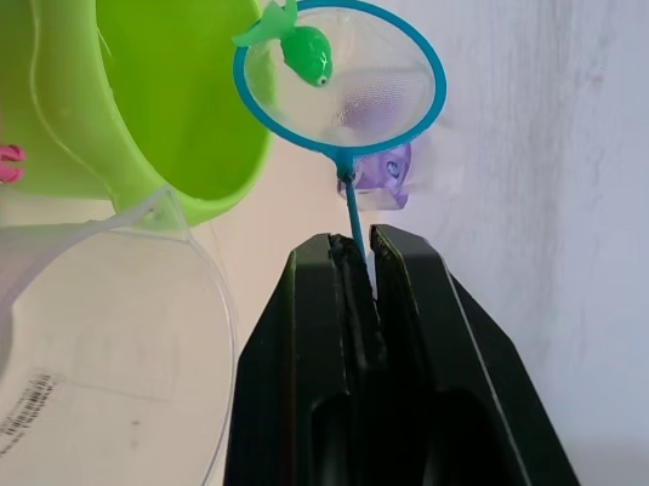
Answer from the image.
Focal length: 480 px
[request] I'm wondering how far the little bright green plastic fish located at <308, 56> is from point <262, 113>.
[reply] I get 0.029 m.
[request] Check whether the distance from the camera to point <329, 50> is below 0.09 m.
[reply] no
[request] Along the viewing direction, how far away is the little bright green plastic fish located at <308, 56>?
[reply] Close to 0.178 m.
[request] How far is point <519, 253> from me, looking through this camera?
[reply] The camera is 0.734 m from point <519, 253>.
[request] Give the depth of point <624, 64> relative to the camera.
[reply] About 0.567 m from the camera.
